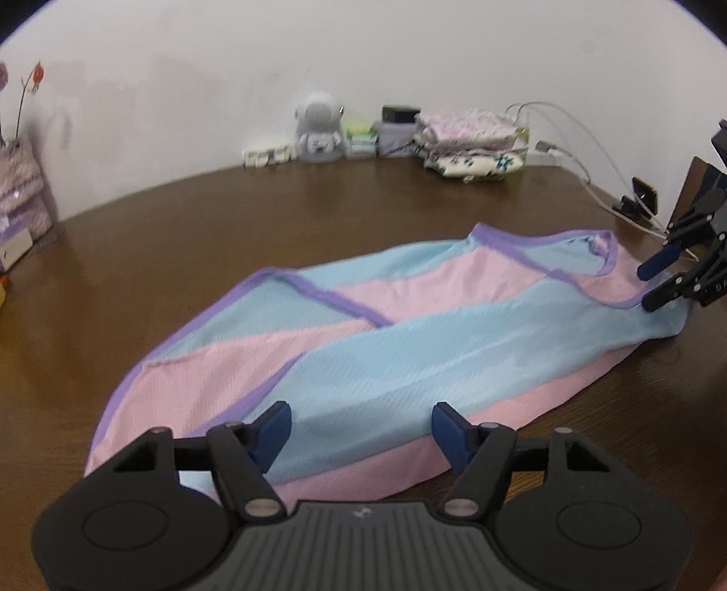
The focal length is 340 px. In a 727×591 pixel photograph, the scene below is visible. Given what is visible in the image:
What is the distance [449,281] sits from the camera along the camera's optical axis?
26.9 centimetres

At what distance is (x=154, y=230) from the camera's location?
0.382m

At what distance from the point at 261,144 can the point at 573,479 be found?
694 millimetres

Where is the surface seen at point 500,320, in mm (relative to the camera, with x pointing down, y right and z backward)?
(-7, 96, -227)

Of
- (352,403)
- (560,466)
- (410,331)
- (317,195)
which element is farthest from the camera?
(317,195)

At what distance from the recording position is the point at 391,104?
0.573 m

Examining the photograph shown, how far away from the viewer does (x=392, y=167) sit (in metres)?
0.524

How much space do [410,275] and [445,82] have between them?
21.98 inches

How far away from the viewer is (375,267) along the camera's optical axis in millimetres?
282

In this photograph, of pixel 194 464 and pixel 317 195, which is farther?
pixel 317 195

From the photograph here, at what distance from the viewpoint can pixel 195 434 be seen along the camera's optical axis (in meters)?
0.171

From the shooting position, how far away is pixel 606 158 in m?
0.716

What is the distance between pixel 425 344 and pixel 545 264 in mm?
180

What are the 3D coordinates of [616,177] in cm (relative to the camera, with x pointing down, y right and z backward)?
(-47.7, 78.7, -76.1)

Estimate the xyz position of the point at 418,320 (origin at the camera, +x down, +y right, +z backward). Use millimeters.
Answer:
(-6, 35, -222)

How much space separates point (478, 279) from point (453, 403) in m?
0.127

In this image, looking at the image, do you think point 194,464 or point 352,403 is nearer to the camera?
point 194,464

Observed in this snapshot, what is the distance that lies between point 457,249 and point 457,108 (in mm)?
510

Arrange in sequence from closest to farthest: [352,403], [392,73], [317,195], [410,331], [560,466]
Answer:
[560,466], [352,403], [410,331], [317,195], [392,73]

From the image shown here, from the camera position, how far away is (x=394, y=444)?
17.0 centimetres

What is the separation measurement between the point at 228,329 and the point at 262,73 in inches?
21.41

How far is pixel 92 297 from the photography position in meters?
0.278
